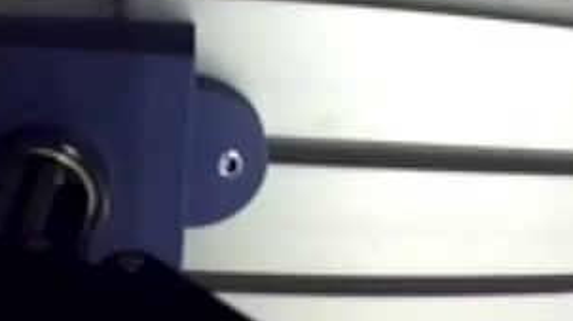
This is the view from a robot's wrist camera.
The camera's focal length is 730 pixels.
What is the distance between the camera and the spot at 314,67? [cm]
Answer:
20.3 cm.
What is the distance between the camera and the spot at 190,238? [cm]
Answer:
22.6 cm.
What is the distance between the camera and the spot at 562,29? [cm]
Answer:
20.6 cm.
